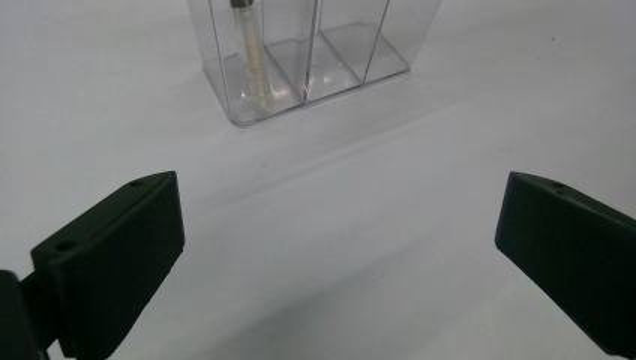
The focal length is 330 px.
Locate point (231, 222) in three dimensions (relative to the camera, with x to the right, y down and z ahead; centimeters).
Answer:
(-4.1, 2.0, 15.3)

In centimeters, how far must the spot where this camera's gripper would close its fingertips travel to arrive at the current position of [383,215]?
5.9

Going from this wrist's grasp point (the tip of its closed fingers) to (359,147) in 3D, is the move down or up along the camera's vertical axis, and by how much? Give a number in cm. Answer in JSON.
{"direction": "up", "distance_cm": 2.0}

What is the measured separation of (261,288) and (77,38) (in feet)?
0.653

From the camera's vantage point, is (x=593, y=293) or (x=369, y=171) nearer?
(x=593, y=293)

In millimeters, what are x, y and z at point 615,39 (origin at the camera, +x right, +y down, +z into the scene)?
(246, -116, 268)

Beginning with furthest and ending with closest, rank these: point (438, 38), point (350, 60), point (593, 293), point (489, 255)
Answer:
point (438, 38) → point (350, 60) → point (489, 255) → point (593, 293)

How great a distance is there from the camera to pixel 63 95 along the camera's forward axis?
0.594 ft

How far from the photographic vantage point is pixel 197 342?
127mm

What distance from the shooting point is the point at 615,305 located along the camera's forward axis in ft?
0.208

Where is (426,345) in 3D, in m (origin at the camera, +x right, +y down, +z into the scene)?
(0.045, 0.069, 0.135)

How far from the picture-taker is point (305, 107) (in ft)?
0.637

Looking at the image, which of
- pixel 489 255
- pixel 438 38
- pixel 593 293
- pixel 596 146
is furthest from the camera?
pixel 438 38

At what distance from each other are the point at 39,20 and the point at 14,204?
139mm

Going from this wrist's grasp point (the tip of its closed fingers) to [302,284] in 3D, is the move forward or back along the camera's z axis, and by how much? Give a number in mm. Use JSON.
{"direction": "forward", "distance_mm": 31}

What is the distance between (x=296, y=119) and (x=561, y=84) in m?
0.195

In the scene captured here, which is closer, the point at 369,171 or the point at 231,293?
the point at 231,293

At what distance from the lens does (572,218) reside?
0.071 metres

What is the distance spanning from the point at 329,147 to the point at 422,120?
0.207ft

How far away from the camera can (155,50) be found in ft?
0.678

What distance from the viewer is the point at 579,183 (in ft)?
0.614

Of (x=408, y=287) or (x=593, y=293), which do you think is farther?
(x=408, y=287)

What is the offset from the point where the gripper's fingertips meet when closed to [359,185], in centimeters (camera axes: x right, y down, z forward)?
(1.2, 0.1, 5.9)

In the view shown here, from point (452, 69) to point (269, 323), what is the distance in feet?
0.657

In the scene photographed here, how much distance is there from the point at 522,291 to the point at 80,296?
0.556 feet

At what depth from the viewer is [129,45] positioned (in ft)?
0.677

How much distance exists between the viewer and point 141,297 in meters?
0.074
